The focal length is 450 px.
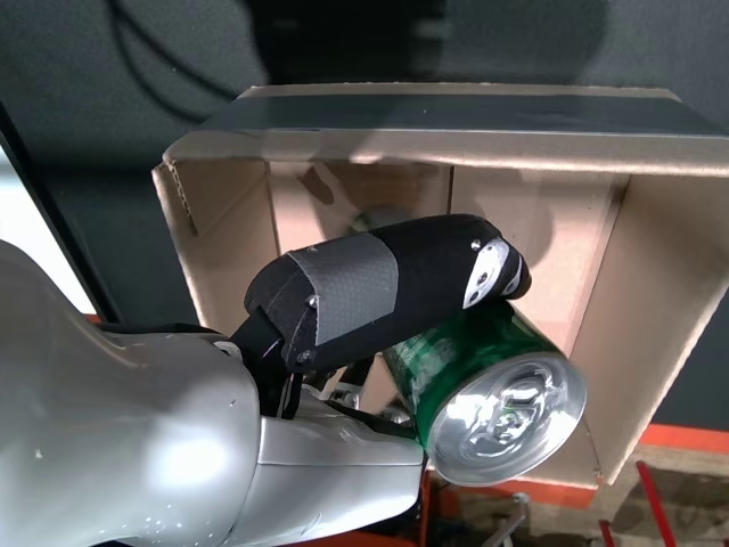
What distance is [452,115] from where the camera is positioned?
0.185 metres

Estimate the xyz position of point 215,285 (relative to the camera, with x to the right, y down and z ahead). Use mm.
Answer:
(-74, 4, 218)

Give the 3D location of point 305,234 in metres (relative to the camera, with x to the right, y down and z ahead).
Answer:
(-0.040, -0.027, 0.292)

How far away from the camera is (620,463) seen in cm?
23.2

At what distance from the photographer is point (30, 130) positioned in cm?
27.5

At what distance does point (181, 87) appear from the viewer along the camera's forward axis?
24.5cm

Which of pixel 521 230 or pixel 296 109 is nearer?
pixel 296 109

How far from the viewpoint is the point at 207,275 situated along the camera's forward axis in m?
0.210

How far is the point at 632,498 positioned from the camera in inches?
54.30

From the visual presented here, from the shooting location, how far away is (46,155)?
11.23 inches

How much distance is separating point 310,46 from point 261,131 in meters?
0.075

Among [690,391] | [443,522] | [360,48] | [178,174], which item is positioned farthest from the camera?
[443,522]

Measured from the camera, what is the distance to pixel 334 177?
26.4 cm

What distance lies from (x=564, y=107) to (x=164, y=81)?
20.6 centimetres

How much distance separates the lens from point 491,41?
210 millimetres

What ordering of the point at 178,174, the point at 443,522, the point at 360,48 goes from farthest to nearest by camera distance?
the point at 443,522 → the point at 360,48 → the point at 178,174

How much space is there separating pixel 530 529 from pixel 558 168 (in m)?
1.780

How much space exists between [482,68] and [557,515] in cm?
167.9

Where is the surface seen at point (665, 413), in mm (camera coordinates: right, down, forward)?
(238, 109, 354)

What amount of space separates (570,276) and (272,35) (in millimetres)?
220

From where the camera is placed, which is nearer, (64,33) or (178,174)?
(178,174)

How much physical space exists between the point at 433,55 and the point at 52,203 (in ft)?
0.897

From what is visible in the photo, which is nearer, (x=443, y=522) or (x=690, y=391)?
(x=690, y=391)
